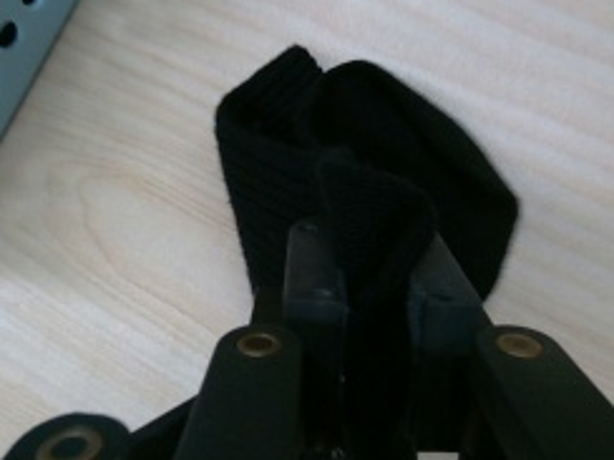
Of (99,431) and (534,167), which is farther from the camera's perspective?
(534,167)

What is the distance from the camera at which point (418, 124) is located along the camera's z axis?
170mm

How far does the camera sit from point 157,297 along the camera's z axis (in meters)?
0.180

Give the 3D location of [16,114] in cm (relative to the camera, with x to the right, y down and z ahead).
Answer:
(-10.1, -4.0, 19.0)

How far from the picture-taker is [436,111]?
17.2 cm

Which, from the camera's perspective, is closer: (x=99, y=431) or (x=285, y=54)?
(x=99, y=431)

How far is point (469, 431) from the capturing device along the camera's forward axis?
0.076m

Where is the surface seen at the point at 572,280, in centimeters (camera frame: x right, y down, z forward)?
(8.1, 1.5, 16.6)

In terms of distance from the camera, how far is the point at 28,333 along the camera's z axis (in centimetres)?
18.4

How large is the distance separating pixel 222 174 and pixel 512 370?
130 millimetres

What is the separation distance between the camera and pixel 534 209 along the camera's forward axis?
0.554ft

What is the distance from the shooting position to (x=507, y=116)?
0.564 ft

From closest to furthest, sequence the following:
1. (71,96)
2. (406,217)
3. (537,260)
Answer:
(406,217), (537,260), (71,96)

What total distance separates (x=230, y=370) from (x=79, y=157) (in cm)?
14.4

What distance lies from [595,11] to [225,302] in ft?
0.493

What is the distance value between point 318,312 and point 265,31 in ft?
0.430

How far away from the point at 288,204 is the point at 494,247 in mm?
64

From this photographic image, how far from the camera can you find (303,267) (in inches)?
3.58

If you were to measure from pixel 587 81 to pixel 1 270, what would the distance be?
202 mm

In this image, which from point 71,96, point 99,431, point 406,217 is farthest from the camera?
point 71,96

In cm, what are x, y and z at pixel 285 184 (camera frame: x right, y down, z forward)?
(-0.6, -1.4, 16.3)

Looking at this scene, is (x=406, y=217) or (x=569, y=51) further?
(x=569, y=51)

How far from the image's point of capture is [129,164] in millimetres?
185
